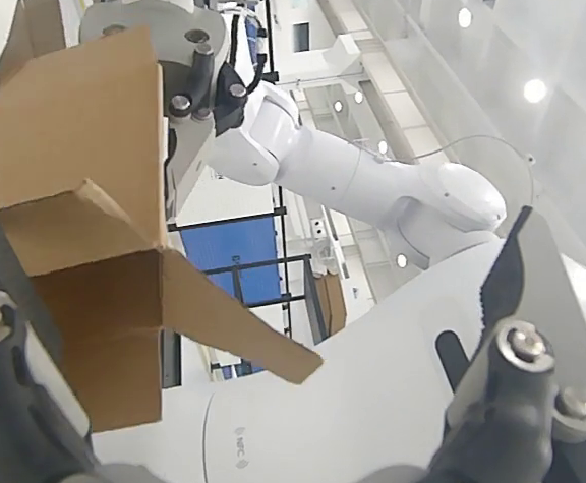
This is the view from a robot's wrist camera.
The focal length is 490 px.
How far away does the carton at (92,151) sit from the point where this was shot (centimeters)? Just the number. 15
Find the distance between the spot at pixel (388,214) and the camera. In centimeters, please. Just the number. 67
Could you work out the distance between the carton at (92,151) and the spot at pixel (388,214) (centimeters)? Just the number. 56
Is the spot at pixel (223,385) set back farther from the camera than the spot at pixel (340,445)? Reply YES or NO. YES.
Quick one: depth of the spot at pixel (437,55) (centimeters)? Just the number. 562
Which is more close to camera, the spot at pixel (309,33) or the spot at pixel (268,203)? spot at pixel (268,203)
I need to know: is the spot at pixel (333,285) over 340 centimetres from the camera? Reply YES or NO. NO.
